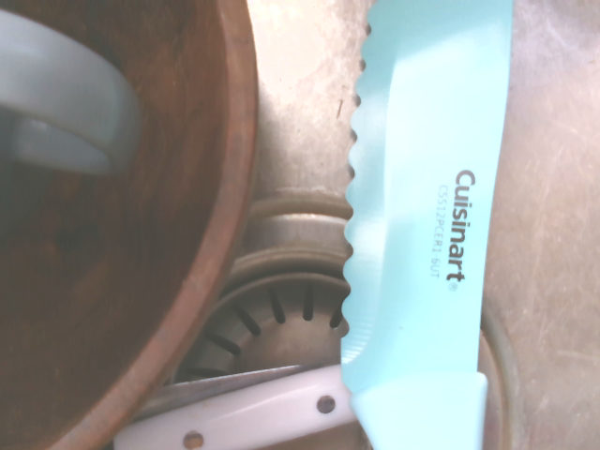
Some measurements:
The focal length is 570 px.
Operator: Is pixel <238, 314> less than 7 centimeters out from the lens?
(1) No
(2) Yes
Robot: 1
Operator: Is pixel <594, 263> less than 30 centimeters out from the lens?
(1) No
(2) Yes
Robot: 2
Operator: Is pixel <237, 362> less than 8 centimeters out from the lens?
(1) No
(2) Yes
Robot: 1
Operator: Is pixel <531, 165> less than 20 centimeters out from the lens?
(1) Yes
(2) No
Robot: 1
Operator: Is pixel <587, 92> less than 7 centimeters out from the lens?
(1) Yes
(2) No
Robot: 2
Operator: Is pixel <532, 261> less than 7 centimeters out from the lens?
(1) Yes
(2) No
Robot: 2
